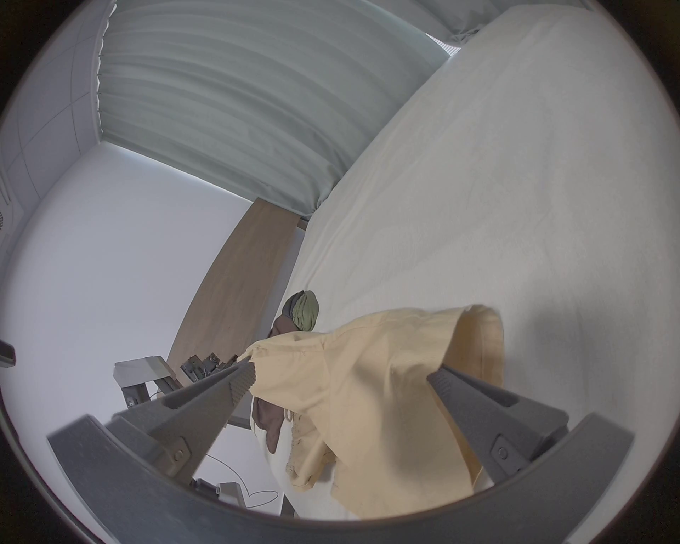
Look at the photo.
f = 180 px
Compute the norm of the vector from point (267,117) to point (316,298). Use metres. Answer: About 1.088 meters.
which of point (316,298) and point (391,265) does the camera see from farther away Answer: Looks like point (316,298).
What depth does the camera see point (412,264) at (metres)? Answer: About 0.257 meters from the camera.
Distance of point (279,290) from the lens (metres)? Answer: It's 1.151 meters away.
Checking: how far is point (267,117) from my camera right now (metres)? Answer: Around 0.839 meters.
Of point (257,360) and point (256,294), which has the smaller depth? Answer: Going with point (257,360).
